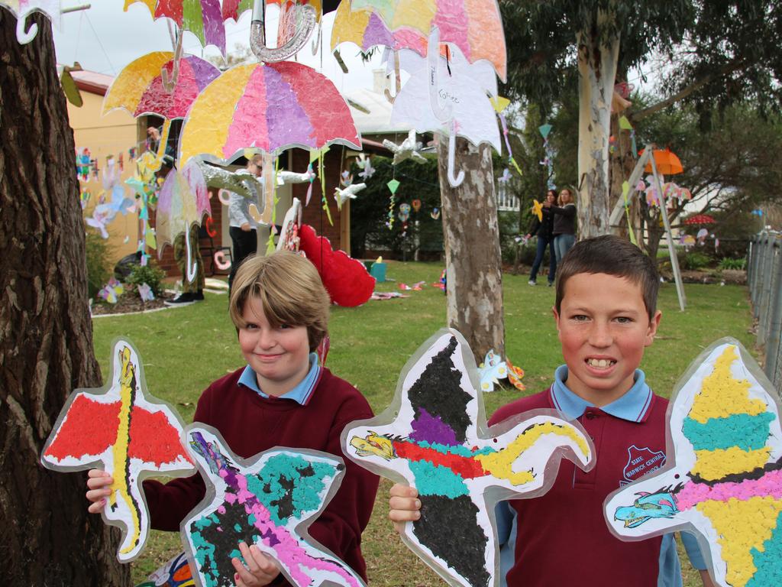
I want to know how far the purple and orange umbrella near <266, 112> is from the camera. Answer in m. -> 3.809 m
